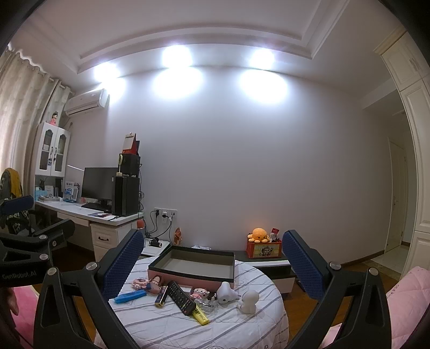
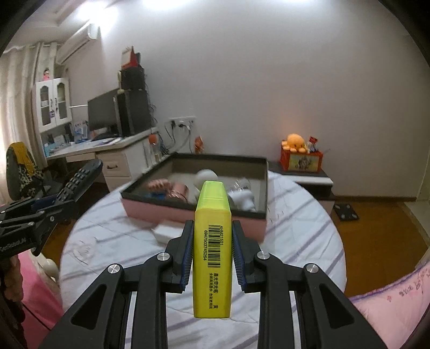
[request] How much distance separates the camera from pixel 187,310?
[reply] Approximately 0.15 m
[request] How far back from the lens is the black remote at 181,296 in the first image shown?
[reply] Approximately 0.36 m
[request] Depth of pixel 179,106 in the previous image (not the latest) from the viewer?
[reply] Approximately 1.66 m
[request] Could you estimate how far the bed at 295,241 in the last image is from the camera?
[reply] Approximately 0.23 m
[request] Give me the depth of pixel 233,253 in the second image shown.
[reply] Approximately 0.09 m
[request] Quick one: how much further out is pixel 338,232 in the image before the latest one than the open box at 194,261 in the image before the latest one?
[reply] Approximately 0.90 m
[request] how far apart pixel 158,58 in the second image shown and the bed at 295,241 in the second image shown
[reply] Approximately 1.59 m
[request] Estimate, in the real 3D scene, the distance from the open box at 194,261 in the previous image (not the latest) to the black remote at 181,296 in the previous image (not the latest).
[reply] Approximately 0.28 m
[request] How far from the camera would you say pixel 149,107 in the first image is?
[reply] Approximately 1.67 m
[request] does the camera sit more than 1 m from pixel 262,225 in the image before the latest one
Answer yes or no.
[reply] Yes
